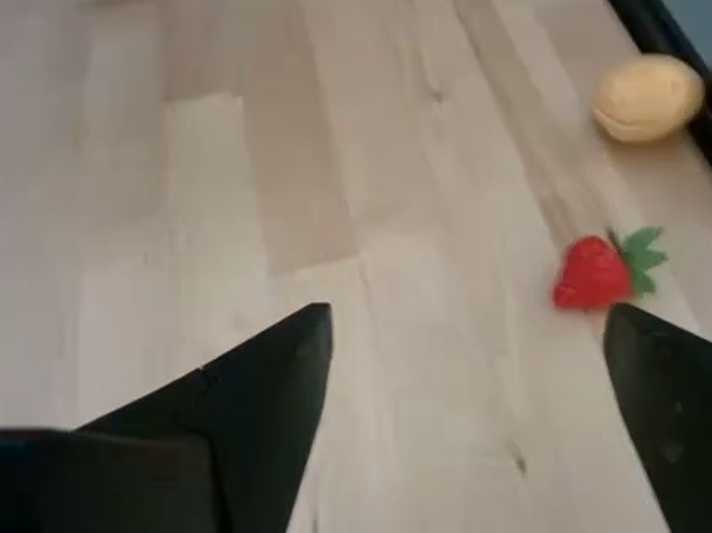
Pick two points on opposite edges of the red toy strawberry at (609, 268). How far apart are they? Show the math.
True size ≈ 4.4 cm
Endpoints: (560, 278), (665, 259)
Size in the image = sqrt((665 - 560)^2 + (278 - 259)^2) = 107 px
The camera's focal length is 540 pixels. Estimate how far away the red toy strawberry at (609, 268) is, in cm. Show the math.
Depth = focal length * true size / size in the image = 540 * 4.4 / 107 = 22.2 cm
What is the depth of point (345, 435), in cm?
22.9
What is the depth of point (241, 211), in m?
0.284
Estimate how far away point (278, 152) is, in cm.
29.9
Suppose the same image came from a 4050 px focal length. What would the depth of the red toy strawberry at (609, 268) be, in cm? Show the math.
Depth = focal length * true size / size in the image = 4050 * 4.4 / 107 = 166.5 cm
